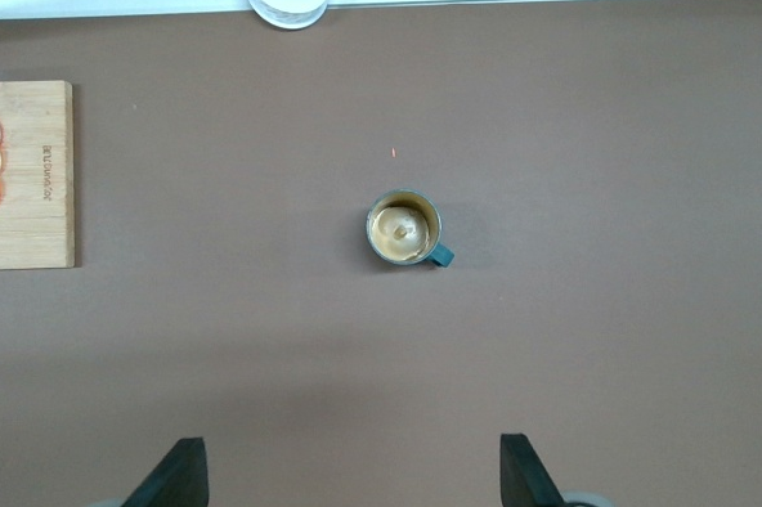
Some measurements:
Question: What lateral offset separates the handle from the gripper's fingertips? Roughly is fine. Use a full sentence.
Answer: The lateral offset of the handle from the gripper fingertips is 81 millimetres to the right.

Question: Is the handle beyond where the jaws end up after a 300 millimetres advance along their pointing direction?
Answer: Yes

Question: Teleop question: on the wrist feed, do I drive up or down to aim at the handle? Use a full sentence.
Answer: In my own camera frame, to point at the handle I have to go up.

